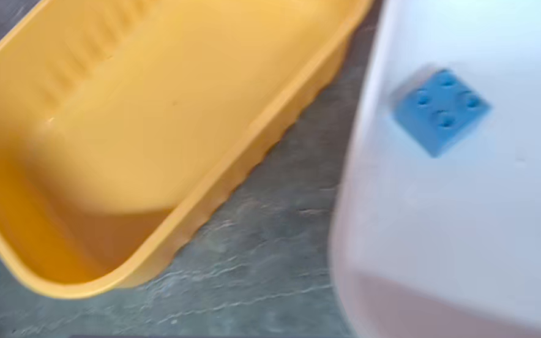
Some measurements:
Input: Checking: how far is the yellow container seen at x=161, y=79 from my camera right now? Roughly is fine.
Output: 11 in.
Input: How far do you reckon the spot at x=496, y=286 is from the yellow container seen at x=161, y=79? Roughly is fine.
Output: 9 in.
Input: Guess how far the small blue brick seen at x=441, y=109 is from the lens. Roughly is fine.
Output: 9 in.
Input: am i right that the spot at x=524, y=255 is further from camera than the spot at x=421, y=11
(yes/no)
Output: No.
Input: From this vantage point, how far off is the spot at x=247, y=248? Roughly is fine.
Output: 10 in.
